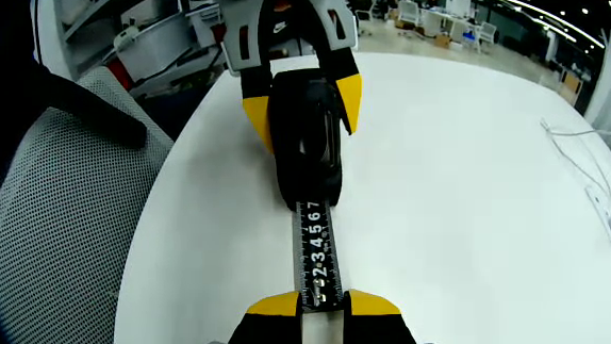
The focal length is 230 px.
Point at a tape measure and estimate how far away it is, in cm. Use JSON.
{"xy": [319, 287], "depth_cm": 11.6}
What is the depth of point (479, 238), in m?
0.142
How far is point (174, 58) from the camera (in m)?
0.834
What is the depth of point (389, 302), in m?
0.086
